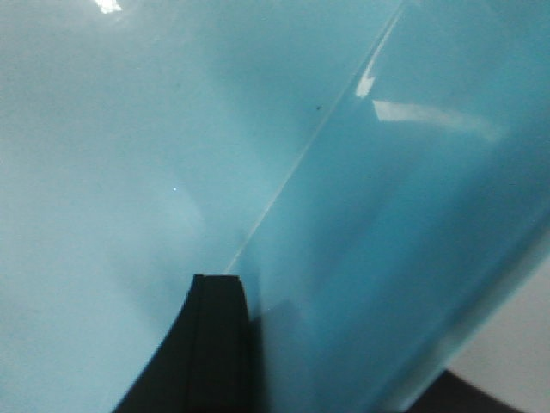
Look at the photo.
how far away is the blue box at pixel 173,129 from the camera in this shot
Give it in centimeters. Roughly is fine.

The camera is 13 cm from the blue box at pixel 173,129.

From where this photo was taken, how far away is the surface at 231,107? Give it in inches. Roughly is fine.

Maybe 5 in.

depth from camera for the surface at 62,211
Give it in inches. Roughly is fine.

The camera is 5 in from the surface at 62,211.

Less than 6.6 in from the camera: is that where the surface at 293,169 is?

Yes

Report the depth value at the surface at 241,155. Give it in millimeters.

Its depth is about 132 mm.

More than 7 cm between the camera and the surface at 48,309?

Yes

